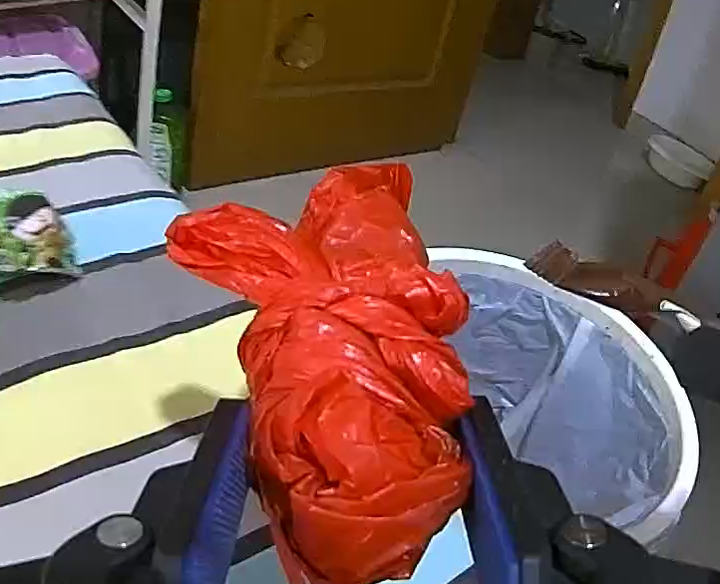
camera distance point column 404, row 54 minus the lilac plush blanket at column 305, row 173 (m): Lilac plush blanket not found
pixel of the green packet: column 9, row 239
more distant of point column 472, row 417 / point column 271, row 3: point column 271, row 3
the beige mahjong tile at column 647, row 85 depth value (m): Not in this picture
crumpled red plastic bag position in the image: column 358, row 369
